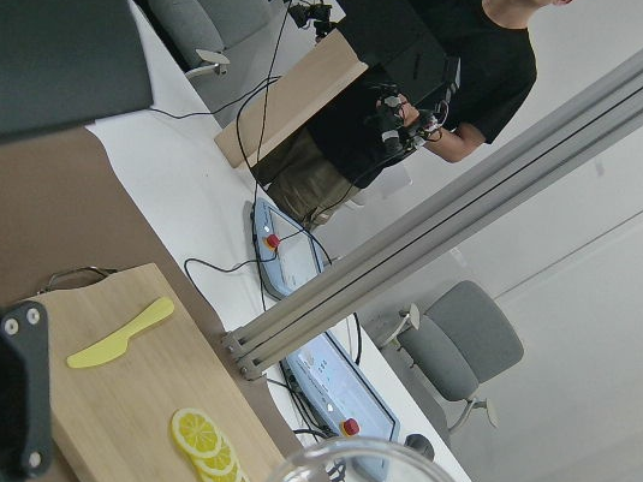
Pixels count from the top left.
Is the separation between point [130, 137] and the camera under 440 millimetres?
nope

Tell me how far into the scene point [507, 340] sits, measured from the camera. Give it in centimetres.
roughly 238.1 centimetres

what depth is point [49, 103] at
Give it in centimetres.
roughly 10.8 centimetres

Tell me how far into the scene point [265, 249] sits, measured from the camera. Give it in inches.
roughly 45.7 inches

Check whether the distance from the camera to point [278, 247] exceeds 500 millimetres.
yep

